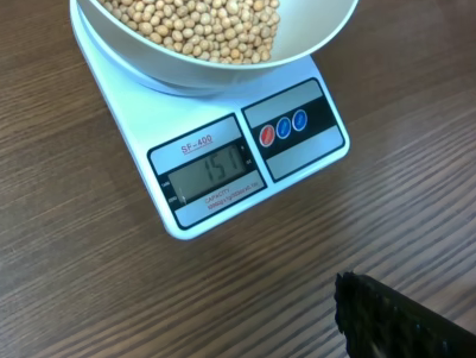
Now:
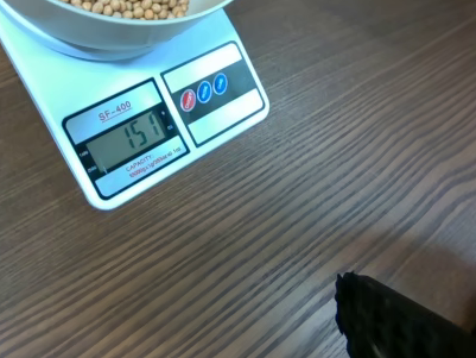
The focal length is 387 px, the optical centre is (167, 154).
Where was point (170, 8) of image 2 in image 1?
[255, 47]
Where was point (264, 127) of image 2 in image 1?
[343, 165]
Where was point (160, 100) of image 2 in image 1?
[240, 135]
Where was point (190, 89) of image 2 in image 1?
[269, 125]
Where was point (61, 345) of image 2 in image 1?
out of view
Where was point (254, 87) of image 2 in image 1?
[334, 124]
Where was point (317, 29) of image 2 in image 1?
[402, 64]
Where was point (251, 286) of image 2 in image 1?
[325, 328]
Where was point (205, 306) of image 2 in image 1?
[277, 345]
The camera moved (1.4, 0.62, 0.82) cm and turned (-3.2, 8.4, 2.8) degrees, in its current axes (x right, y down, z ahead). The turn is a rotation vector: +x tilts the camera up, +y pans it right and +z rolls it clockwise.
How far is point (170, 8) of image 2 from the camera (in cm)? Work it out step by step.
Match in image 1: (255, 47)
Lens distortion: small
Without the rotation = (255, 47) rotated by (3.2, -8.4, -2.8) degrees = (192, 23)
Disparity in x = 192 - 170 = 22 px
Pixels from centre = 192 - 167 = 25 px
Depth = (focal length · move right - pixels from centre · move ahead) / disparity = (387 · 1.4 - 25 · 0.82) / 22 = (541.8 - 20.5) / 22 = 521.3 / 22 = 23.7 cm
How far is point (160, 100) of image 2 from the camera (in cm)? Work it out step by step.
Match in image 1: (240, 135)
Lens distortion: small
Without the rotation = (240, 135) rotated by (3.2, -8.4, -2.8) degrees = (181, 112)
Disparity in x = 181 - 160 = 21 px
Pixels from centre = 181 - 167 = 14 px
Depth = (focal length · move right - pixels from centre · move ahead) / disparity = (387 · 1.4 - 14 · 0.82) / 21 = (541.8 - 11.48) / 21 = 530.32 / 21 = 25.3 cm
